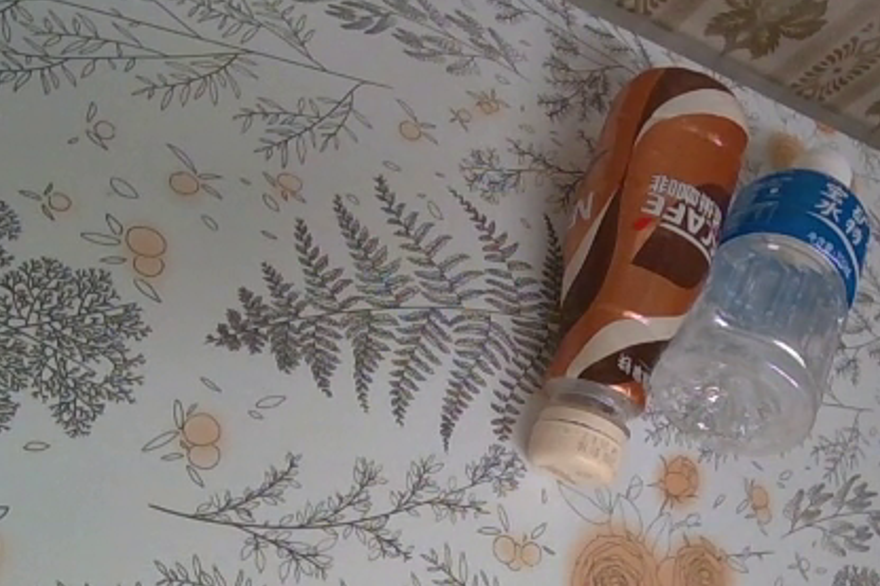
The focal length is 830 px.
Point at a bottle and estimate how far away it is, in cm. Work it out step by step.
Pixel: (650, 199)
Edges: (563, 479), (692, 70)
Size in pixels = √((692 − 563)² + (479 − 70)²) = 429 px
Physical size ≈ 16.6 cm
Depth = focal length × physical size ÷ size in pixels = 830 × 16.6 ÷ 429 = 32.1 cm
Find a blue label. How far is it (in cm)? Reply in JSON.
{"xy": [807, 206], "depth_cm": 34.2}
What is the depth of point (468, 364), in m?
0.30
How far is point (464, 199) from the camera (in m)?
0.32
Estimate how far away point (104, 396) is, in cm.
22.7
